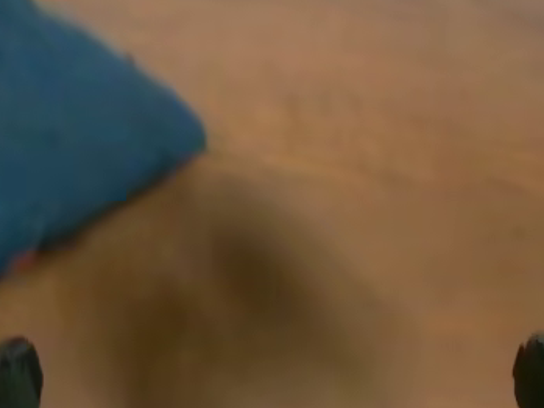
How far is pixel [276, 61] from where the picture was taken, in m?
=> 0.415
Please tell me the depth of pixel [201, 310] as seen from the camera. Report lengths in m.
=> 0.299
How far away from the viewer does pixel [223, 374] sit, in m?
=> 0.282
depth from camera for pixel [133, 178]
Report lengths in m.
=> 0.295
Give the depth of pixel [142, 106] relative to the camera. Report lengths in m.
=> 0.308
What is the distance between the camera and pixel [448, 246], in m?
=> 0.341
